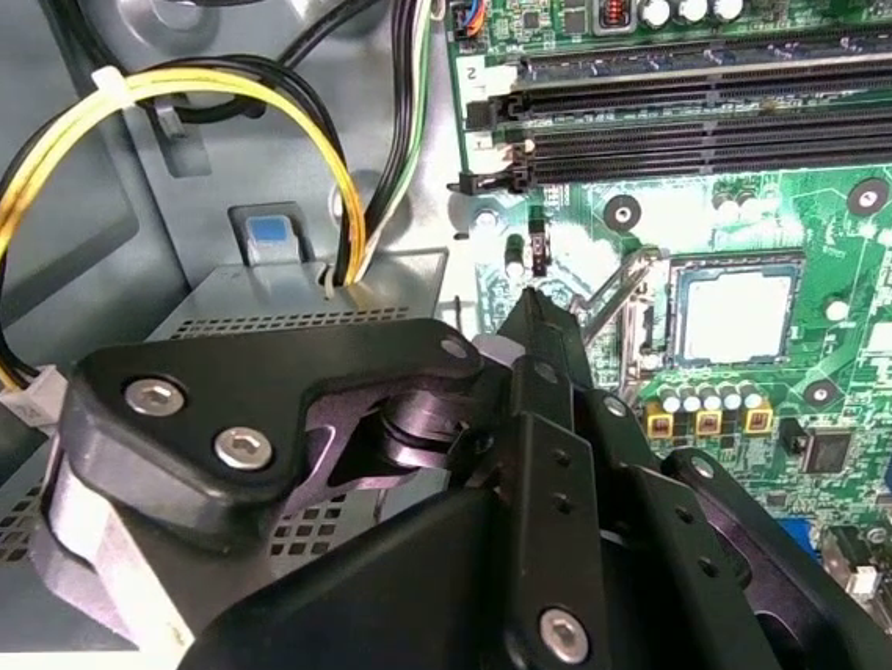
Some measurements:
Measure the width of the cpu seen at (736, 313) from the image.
A grasp on the cpu seen at (736, 313) requires a jaw opening of about 4 cm.
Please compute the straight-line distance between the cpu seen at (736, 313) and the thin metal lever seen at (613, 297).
From the cpu seen at (736, 313) to the thin metal lever seen at (613, 297) it is 4 cm.
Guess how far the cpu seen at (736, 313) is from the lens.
The distance between the lens and the cpu seen at (736, 313) is 21 cm.
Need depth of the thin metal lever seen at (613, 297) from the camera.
The thin metal lever seen at (613, 297) has a depth from the camera of 21 cm.
